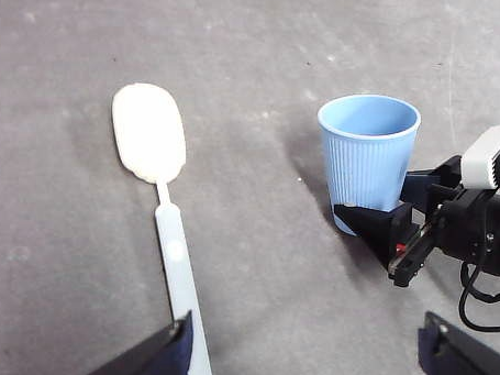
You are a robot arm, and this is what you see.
<question>If you push the cup toward the centre of the photo, on which side of it are you, left or right?
(1) left
(2) right</question>
<answer>2</answer>
<question>If the cup were pushed sideways toward the image's middle, would it go left or right?
(1) right
(2) left</question>
<answer>2</answer>
